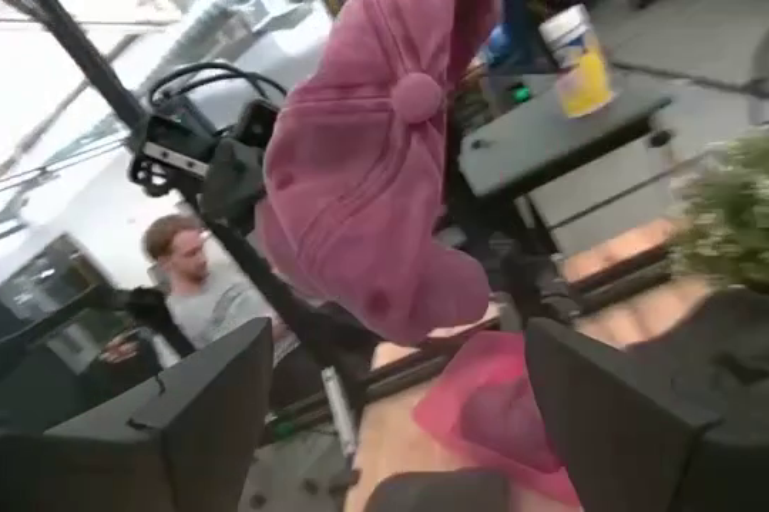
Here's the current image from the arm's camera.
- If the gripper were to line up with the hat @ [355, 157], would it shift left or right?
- left
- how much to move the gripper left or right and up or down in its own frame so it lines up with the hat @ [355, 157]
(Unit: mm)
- 12mm to the left, 29mm up
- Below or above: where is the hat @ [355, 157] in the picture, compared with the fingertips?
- above
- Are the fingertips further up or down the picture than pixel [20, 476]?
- up
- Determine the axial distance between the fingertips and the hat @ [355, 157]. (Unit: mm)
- 89mm
